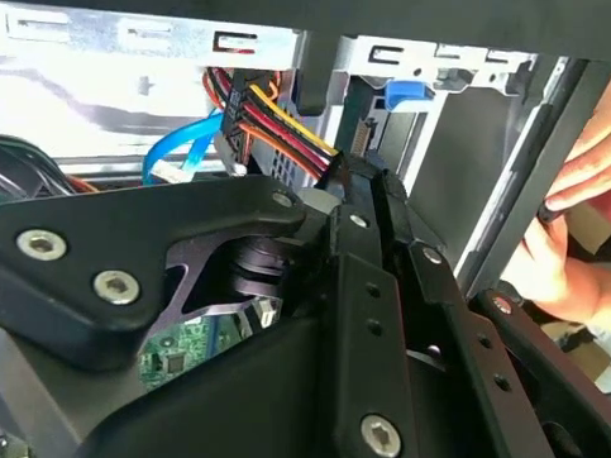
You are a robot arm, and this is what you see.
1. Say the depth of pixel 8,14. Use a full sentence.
The range from the camera to pixel 8,14 is 0.105 m.
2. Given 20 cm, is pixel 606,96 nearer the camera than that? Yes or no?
no
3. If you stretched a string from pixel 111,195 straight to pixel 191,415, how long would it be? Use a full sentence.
The 3D distance between pixel 111,195 and pixel 191,415 comes to 0.042 m.
